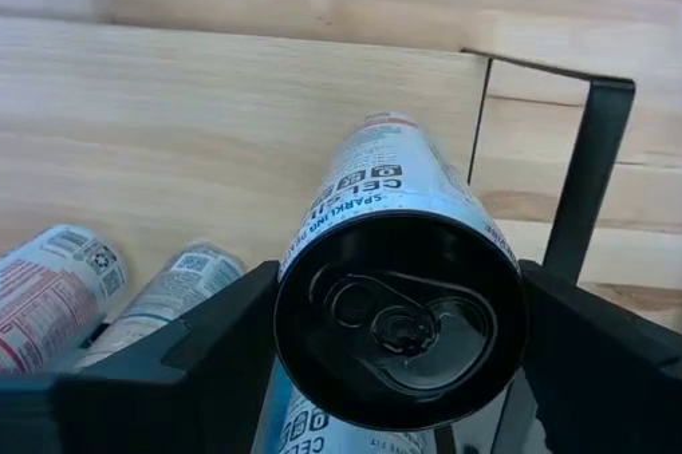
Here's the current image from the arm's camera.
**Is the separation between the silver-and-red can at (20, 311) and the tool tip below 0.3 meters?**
yes

